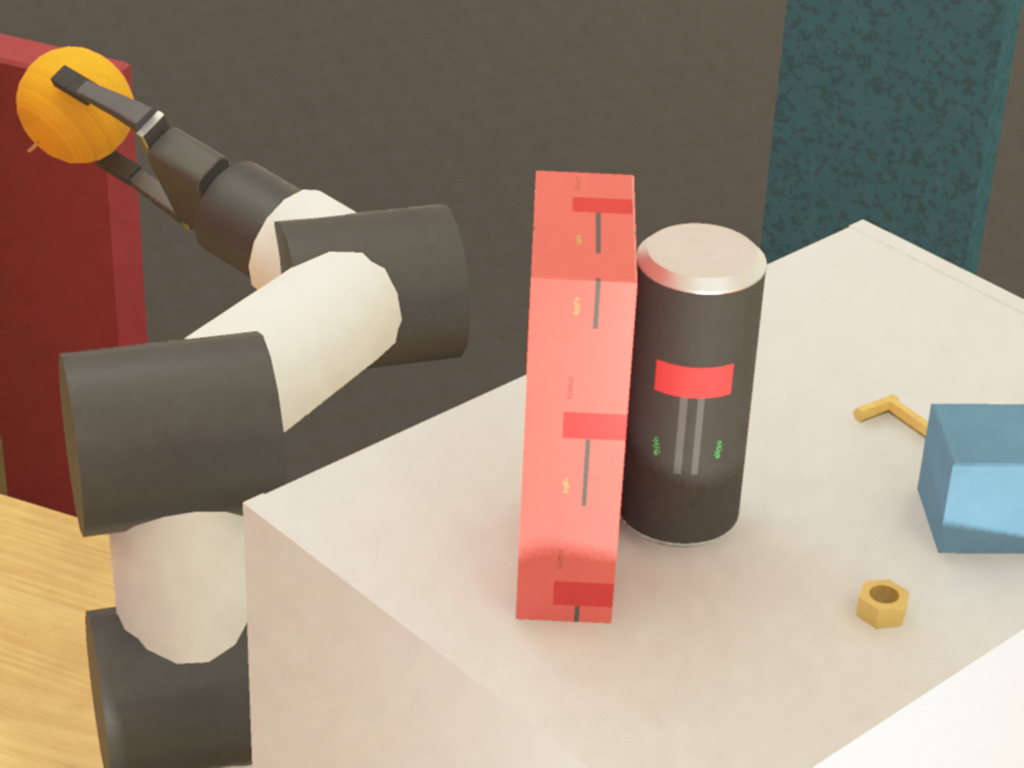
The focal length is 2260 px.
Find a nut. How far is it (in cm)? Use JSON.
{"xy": [882, 603], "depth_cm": 92.8}
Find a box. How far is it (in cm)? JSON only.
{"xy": [576, 395], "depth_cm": 86.6}
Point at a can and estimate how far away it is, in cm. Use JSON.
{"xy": [691, 383], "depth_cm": 92.2}
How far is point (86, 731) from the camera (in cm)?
150.5
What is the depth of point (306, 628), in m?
0.983
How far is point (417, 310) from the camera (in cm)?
143.0
